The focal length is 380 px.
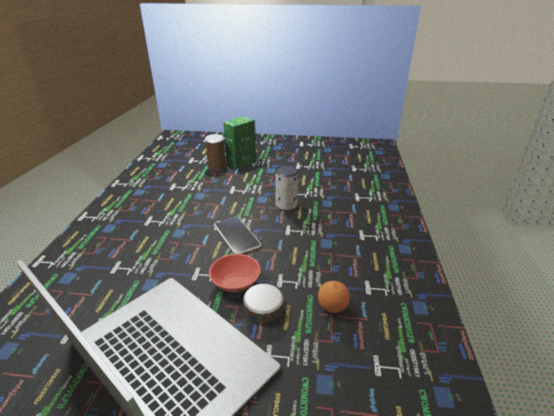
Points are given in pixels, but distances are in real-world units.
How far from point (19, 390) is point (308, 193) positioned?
88.1 centimetres

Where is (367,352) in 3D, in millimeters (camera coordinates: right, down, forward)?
(175, 279, 735)

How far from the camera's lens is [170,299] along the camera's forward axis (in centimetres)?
83.8

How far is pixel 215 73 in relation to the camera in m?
1.570

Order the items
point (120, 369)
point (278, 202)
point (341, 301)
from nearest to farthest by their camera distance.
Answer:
point (120, 369) → point (341, 301) → point (278, 202)

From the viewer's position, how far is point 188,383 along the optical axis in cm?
66.9

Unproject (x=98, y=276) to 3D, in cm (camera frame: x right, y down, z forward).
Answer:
(-42.9, 16.6, 91.5)

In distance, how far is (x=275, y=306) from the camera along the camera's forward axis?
790 mm

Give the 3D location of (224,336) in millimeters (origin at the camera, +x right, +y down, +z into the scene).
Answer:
(-105, 255, 753)

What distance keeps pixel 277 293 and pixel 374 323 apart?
0.700ft

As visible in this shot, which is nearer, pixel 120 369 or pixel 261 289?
pixel 120 369

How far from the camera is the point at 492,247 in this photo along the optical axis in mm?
2104

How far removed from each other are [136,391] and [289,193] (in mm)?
653

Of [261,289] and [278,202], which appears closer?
[261,289]

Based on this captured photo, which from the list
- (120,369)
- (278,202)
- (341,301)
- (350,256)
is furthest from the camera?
(278,202)

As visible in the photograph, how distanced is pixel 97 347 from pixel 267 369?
33.2 centimetres

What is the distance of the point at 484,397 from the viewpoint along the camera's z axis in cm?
65.8

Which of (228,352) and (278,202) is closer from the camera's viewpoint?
(228,352)

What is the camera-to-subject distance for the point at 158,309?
0.812 m

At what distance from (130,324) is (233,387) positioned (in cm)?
26.3

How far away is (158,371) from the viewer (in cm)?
68.8

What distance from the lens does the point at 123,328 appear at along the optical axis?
77.1 cm

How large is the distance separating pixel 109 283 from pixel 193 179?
1.727 feet
